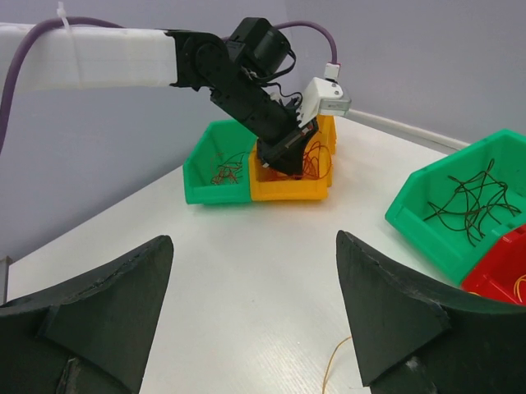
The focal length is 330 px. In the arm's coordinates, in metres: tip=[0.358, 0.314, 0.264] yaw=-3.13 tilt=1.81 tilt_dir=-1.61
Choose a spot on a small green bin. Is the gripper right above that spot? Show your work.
Small green bin: at (448, 248)
Where the gripper would land: below the image
Gap right in the image ≈ 0.158 m
Gap up in the image ≈ 0.135 m
Image right, in the arm's axes = (cos(yaw), sin(yaw)) = (cos(-3.13), sin(-3.13)) = (-1.000, -0.012)
Image up, in the arm's axes = (-sin(yaw), cos(yaw)) = (0.012, -1.000)
Move = gap right × image right + gap up × image up = 0.158 × (-1.000, -0.012) + 0.135 × (0.012, -1.000) = (-0.156, -0.137) m
Goal = tip + move = (0.358, 0.314) + (-0.156, -0.137) = (0.202, 0.177) m
Distance to move = √((-0.156)² + (-0.137)²) = 0.208 m
Lined up (within 0.02 m)? 0.208 ≥ 0.02, so no
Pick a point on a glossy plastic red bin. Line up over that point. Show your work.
Glossy plastic red bin: at (491, 279)
Where the gripper would land: below the image
Gap right in the image ≈ 0.177 m
Gap up in the image ≈ 0.090 m
Image right, in the arm's axes = (cos(yaw), sin(yaw)) = (cos(-3.13), sin(-3.13)) = (-1.000, -0.012)
Image up, in the arm's axes = (-sin(yaw), cos(yaw)) = (0.012, -1.000)
Move = gap right × image right + gap up × image up = 0.177 × (-1.000, -0.012) + 0.090 × (0.012, -1.000) = (-0.176, -0.092) m
Goal = tip + move = (0.358, 0.314) + (-0.176, -0.092) = (0.182, 0.222) m
Distance to move = √((-0.176)² + (-0.092)²) = 0.199 m
Lined up before the move (within 0.02 m)? 0.199 ≥ 0.02, so no
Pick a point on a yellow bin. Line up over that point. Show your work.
Yellow bin: at (265, 189)
Where the gripper would land: below the image
Gap right in the image ≈ -0.038 m
Gap up in the image ≈ 0.305 m
Image right, in the arm's axes = (cos(yaw), sin(yaw)) = (cos(-3.13), sin(-3.13)) = (-1.000, -0.012)
Image up, in the arm's axes = (-sin(yaw), cos(yaw)) = (0.012, -1.000)
Move = gap right × image right + gap up × image up = -0.038 × (-1.000, -0.012) + 0.305 × (0.012, -1.000) = (0.042, -0.305) m
Goal = tip + move = (0.358, 0.314) + (0.042, -0.305) = (0.400, 0.009) m
Distance to move = √(0.042² + (-0.305)²) = 0.308 m
Lined up before the move (within 0.02 m)? 0.308 ≥ 0.02, so no
